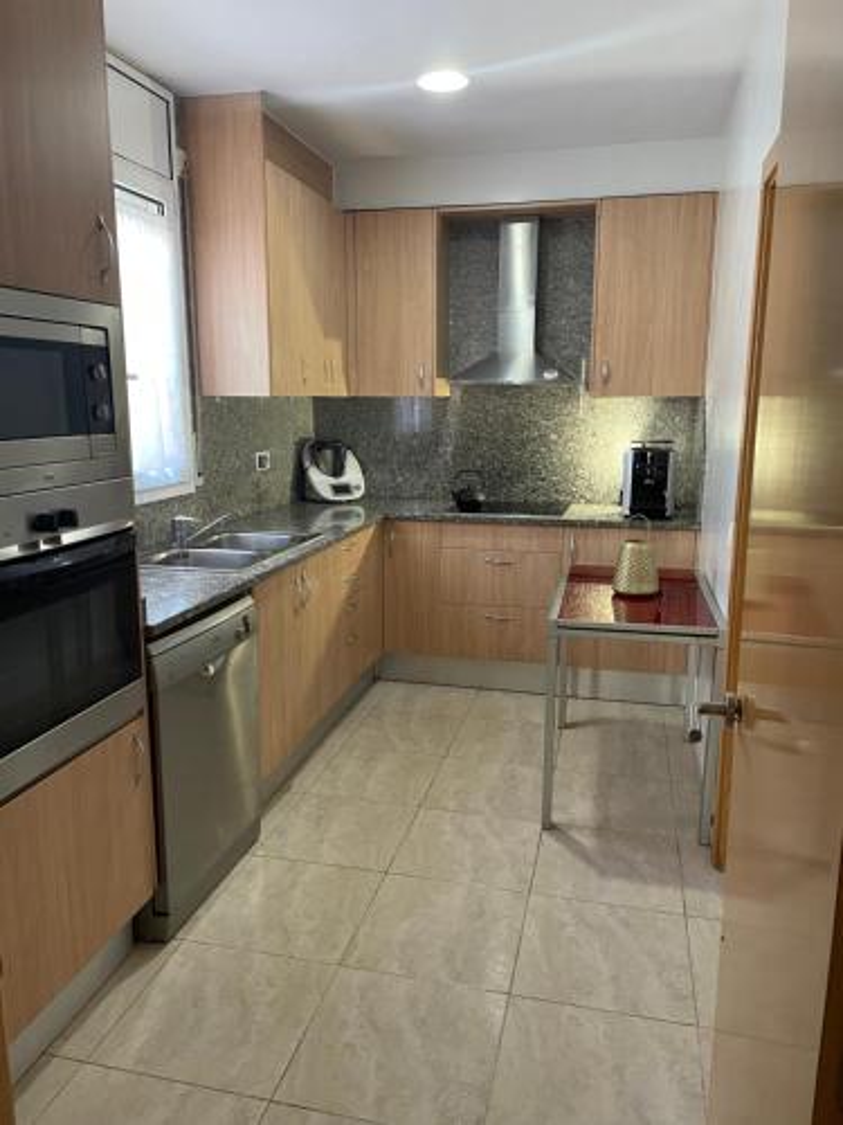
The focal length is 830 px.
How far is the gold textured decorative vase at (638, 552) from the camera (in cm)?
293.4
